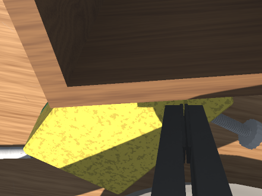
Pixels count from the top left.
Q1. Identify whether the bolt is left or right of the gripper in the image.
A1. right

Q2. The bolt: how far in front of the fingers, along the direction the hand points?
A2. approx. 33mm

